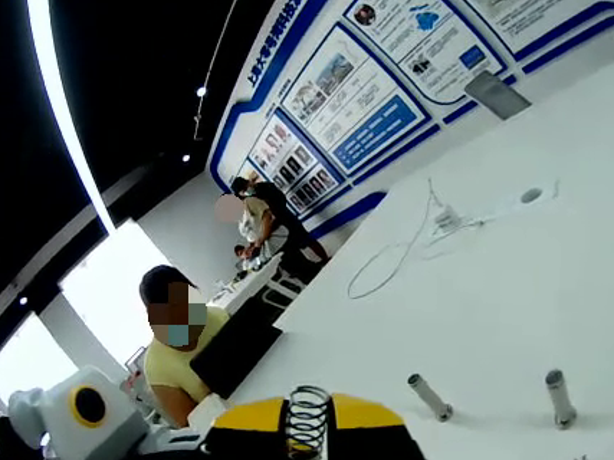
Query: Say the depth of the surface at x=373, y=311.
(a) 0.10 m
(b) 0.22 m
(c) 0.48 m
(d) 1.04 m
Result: c
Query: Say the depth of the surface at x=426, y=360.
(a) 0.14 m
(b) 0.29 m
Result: b
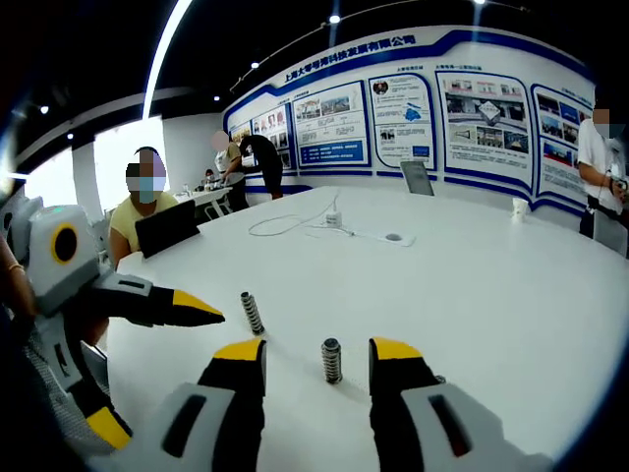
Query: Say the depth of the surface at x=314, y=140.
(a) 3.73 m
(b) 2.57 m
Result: b
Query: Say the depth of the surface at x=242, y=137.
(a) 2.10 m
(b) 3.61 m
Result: b
